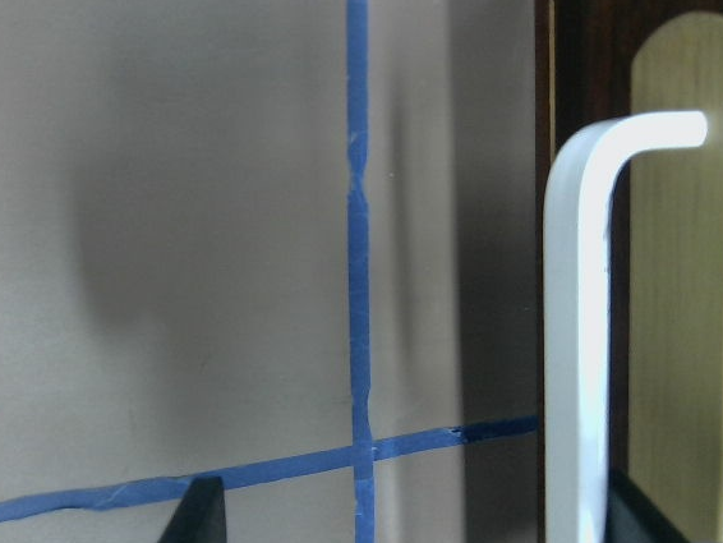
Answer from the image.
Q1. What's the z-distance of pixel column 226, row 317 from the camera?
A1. Approximately 10.0 inches.

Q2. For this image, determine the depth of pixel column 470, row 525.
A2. Approximately 12.2 inches.

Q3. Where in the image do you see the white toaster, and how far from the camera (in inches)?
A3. I don't see the white toaster anywhere in the frame.

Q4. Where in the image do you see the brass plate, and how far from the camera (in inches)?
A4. column 696, row 284, 6.3 inches

